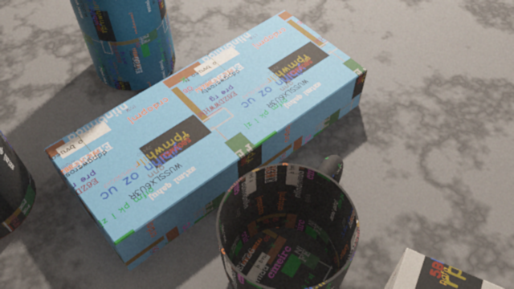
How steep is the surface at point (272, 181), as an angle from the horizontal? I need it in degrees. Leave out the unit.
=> 89
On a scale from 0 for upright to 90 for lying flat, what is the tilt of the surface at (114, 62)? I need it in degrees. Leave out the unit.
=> 0
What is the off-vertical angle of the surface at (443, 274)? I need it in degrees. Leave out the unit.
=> 90
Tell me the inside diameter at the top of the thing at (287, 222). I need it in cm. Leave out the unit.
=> 7.0
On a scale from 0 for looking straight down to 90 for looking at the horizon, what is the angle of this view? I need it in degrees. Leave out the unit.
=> 36
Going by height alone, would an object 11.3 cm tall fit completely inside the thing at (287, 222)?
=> nope
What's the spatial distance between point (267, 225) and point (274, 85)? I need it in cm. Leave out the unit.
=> 9.9
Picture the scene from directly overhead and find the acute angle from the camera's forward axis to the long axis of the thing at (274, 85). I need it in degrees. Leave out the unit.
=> 50
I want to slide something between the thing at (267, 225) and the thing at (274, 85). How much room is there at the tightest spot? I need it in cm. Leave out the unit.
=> 2.8
